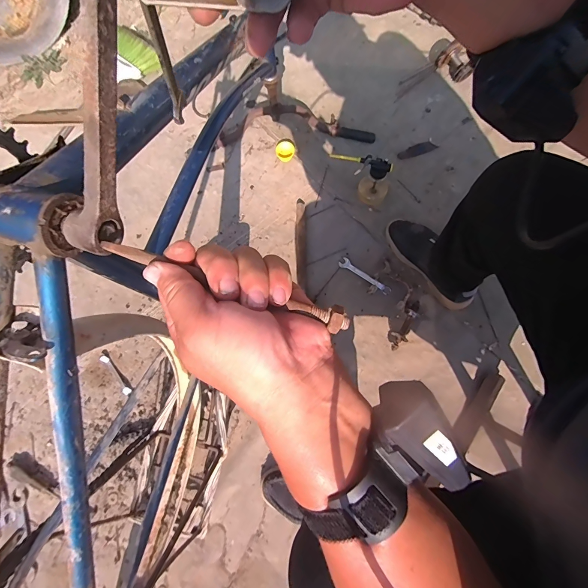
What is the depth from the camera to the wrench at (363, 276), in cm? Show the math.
Edges: (340, 259), (388, 294)
Physical size across the view ≈ 15.3 cm
Apparent size = √((388 - 340)² + (294 - 259)²) = 59 px
Focal length ≈ 310 px
Distance from the camera = focal length × physical size / apparent size = 310 × 15.3 / 59 = 80.4 cm
